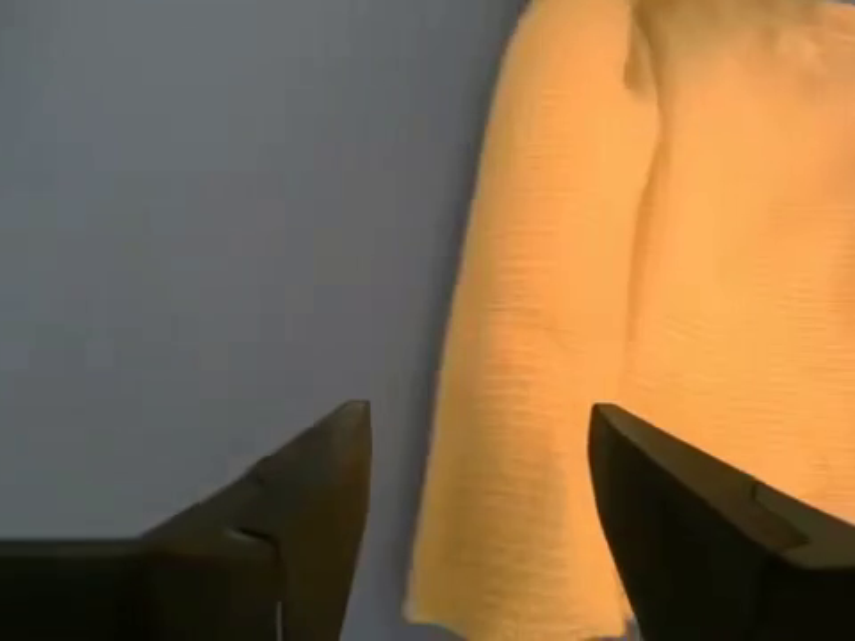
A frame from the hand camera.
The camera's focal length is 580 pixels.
* **fingertip approach distance the towel near column 713, row 267:** 3.7 inches.
* **the towel near column 713, row 267 in-plane TCP correction:** Right by 3.4 inches, up by 0.2 inches.
